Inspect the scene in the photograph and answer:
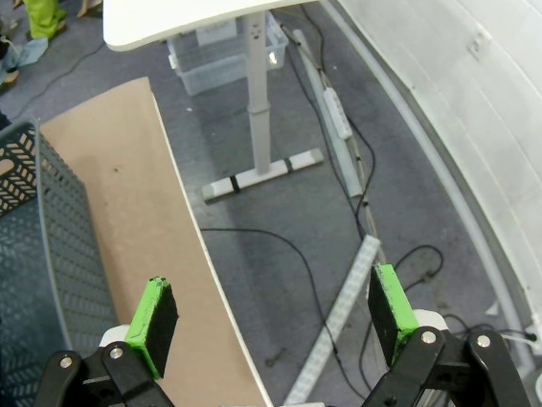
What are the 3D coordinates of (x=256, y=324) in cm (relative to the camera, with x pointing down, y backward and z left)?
(42.6, -118.4, 5.4)

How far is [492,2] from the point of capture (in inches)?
31.01

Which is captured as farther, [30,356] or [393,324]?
[30,356]

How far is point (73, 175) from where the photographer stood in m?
0.36

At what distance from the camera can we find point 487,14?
0.83 meters

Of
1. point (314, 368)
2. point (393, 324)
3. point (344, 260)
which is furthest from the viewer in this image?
point (344, 260)

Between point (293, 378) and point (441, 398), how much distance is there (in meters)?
0.56

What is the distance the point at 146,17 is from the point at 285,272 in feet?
3.16

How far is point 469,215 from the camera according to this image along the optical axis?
1281 mm

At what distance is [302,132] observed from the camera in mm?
1467

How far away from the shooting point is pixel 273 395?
3.586ft

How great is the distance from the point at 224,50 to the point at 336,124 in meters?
0.71

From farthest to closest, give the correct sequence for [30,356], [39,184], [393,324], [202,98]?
[202,98], [30,356], [39,184], [393,324]

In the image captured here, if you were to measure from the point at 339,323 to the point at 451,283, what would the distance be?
1.550 feet

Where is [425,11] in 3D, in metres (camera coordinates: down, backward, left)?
(-0.751, -1.120, -0.598)

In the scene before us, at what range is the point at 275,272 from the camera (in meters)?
1.25

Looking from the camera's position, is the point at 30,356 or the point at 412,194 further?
the point at 412,194

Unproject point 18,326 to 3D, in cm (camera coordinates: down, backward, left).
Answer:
(15.0, -33.0, 31.1)

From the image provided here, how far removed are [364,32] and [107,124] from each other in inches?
62.80

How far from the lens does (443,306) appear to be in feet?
3.82

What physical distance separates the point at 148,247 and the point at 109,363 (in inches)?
11.67

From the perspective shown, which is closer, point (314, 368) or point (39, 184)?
point (39, 184)

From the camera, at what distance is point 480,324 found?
1128mm
